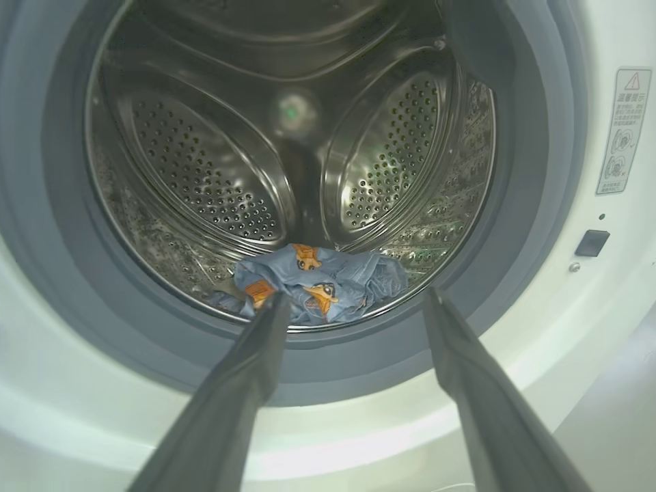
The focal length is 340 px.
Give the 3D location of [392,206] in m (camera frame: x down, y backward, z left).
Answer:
(-0.062, -0.521, -0.105)

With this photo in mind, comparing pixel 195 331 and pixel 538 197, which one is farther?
pixel 195 331

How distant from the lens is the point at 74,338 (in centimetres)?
20.3

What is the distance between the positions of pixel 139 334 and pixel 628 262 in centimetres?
34.5

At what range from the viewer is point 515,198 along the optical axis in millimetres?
211

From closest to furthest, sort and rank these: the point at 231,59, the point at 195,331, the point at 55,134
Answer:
the point at 55,134 → the point at 195,331 → the point at 231,59

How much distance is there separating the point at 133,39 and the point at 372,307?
1.252 feet

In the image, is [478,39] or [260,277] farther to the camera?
[260,277]

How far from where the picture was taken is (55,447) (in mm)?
233

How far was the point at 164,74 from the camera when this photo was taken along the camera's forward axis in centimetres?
39.2

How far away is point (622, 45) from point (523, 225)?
4.45 inches

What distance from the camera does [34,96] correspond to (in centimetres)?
13.7

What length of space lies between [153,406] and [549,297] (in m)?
0.310

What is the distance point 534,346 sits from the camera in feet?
0.890

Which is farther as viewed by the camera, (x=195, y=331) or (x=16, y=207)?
(x=195, y=331)

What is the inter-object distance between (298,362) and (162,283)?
0.125 meters

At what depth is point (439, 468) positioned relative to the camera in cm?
34.1

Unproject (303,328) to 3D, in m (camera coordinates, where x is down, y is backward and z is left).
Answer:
(0.077, -0.313, 0.022)

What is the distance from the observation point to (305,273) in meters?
0.335

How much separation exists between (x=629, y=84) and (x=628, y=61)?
14 mm

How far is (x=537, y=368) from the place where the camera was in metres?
0.273

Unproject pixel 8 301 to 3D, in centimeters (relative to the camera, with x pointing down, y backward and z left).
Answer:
(2.9, -18.3, 16.5)

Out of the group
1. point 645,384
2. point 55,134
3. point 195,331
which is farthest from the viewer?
point 645,384
